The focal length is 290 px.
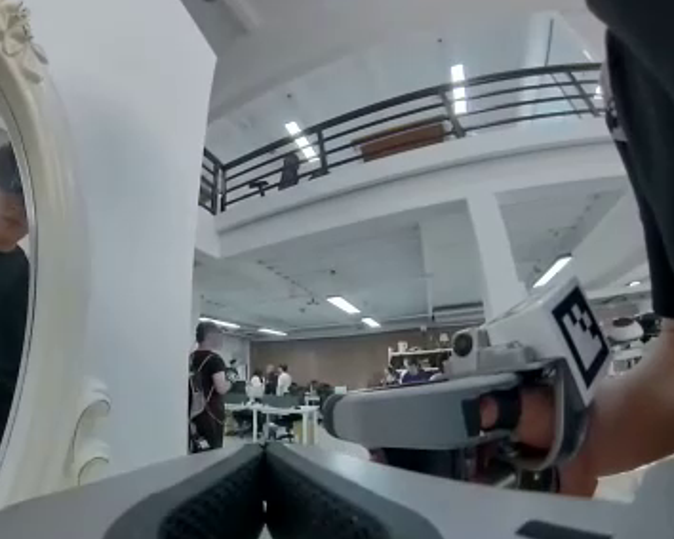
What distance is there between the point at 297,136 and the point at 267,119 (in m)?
1.457

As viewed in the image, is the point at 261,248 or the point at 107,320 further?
the point at 261,248

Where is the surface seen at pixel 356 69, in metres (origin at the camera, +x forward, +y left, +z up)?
(3.667, -0.376, 2.711)

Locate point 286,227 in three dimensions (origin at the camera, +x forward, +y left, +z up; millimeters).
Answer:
(2695, 465, 403)

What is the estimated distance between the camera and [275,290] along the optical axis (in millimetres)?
4258

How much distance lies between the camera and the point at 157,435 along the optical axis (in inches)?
11.70

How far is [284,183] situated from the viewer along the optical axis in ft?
10.495

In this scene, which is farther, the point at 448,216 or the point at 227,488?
the point at 448,216

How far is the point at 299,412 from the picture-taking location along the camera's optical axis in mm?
4636

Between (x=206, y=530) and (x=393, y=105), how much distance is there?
136.97 inches

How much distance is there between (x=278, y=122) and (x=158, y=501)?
4.904 meters

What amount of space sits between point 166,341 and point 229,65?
4642 millimetres

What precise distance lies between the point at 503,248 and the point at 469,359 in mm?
2108

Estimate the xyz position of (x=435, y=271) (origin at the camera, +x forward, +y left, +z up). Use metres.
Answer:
(3.981, -1.335, -0.009)

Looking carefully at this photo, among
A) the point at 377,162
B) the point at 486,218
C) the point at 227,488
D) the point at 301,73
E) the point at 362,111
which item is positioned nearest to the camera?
the point at 227,488

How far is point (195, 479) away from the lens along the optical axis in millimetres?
63

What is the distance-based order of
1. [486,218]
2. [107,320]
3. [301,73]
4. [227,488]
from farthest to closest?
[301,73], [486,218], [107,320], [227,488]

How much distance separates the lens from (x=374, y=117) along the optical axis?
3.130 m

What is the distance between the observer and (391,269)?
402.6 centimetres

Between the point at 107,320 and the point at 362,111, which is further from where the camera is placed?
the point at 362,111

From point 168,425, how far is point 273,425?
17.383 feet

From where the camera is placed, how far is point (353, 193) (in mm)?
2556

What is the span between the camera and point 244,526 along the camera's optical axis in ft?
0.237
